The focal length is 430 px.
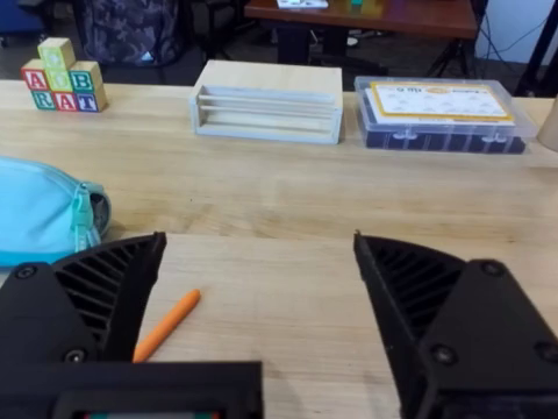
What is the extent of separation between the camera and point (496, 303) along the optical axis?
0.412ft

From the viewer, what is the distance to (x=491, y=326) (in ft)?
0.39

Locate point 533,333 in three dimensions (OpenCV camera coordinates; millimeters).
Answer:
(66, 32, 115)

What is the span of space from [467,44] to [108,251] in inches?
118.59

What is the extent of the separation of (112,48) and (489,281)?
1.74m

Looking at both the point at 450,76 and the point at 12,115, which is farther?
the point at 450,76

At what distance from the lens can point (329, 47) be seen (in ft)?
8.03

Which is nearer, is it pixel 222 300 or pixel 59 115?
pixel 222 300

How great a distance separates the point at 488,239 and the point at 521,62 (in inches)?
116.68

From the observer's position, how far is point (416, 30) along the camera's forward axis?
1.26m

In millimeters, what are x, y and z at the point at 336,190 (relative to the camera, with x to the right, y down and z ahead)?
(61, -21, 461)

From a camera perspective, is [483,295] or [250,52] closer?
[483,295]

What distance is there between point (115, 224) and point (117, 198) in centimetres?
3.9

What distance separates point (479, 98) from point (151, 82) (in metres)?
1.25

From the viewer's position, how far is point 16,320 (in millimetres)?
116

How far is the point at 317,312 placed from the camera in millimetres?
343

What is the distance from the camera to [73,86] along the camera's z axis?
0.54m

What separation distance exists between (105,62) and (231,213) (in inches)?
57.04

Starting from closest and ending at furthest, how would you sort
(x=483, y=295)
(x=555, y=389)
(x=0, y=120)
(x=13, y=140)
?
(x=555, y=389)
(x=483, y=295)
(x=13, y=140)
(x=0, y=120)

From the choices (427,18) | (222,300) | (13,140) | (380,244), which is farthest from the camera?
(427,18)

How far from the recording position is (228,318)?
0.33 meters

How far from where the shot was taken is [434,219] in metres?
0.43

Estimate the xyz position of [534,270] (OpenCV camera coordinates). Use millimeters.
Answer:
(224, 54, 387)
